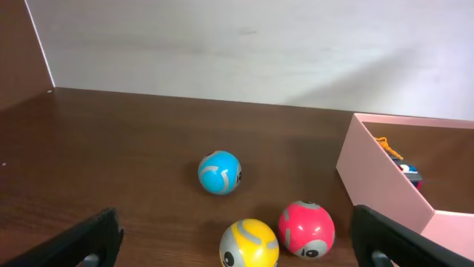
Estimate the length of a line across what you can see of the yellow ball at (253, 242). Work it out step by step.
Actual span ≈ 5.5 cm
Opposite edges: (221, 242), (277, 242)
Span in pixels = 277 - 221 = 56 px
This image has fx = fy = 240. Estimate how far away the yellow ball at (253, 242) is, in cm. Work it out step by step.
Depth = focal length * actual span / span in pixels = 240 * 5.5 / 56 = 23.6 cm
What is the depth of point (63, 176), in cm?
36.4
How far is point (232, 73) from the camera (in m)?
0.61
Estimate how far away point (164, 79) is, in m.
0.64
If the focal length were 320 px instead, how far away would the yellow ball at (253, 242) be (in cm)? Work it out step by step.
Depth = focal length * actual span / span in pixels = 320 * 5.5 / 56 = 31.4 cm
